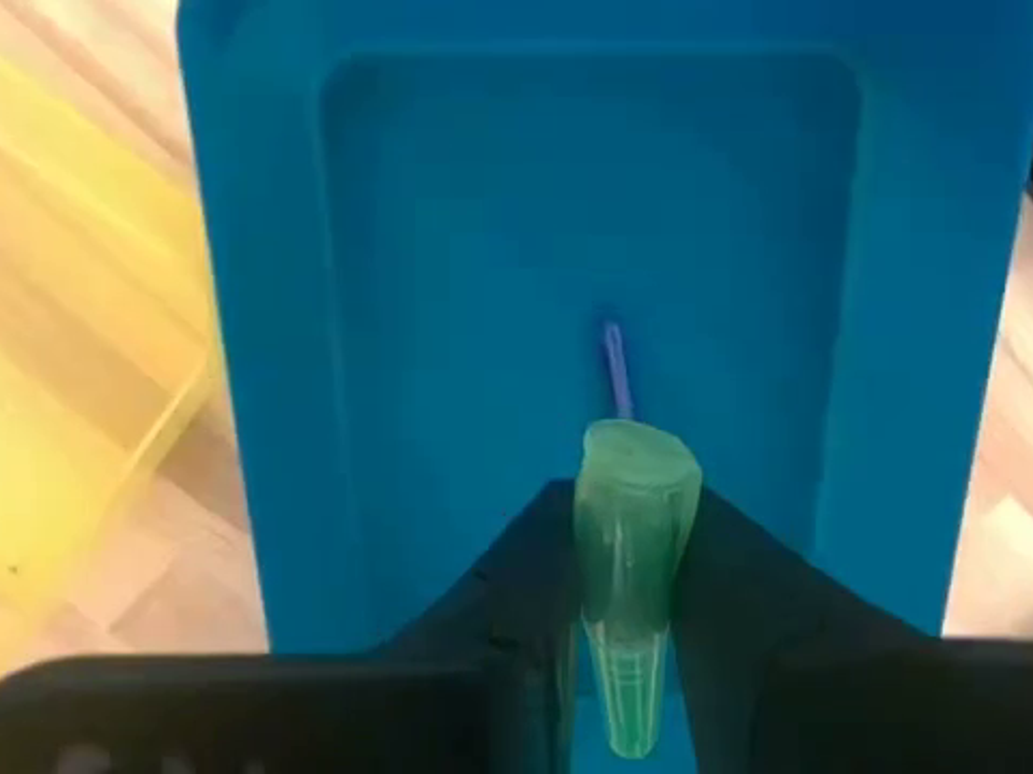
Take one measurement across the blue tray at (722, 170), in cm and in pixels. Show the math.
True size ≈ 18.7 cm
Edge pixels: (224, 325), (995, 325)
Size in pixels = 995 - 224 = 771 px
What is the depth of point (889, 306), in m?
0.209
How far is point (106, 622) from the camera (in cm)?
25.7
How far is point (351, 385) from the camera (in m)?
0.234
